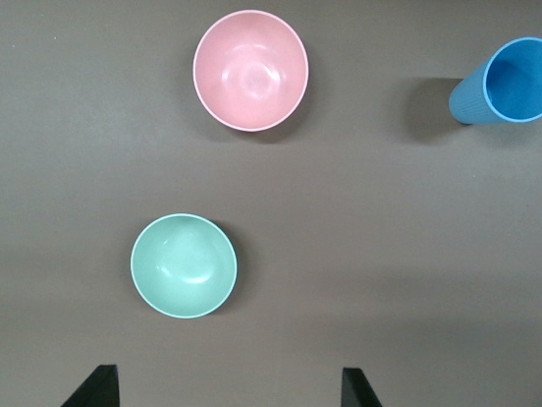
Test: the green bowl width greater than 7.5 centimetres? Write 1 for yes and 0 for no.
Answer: 1
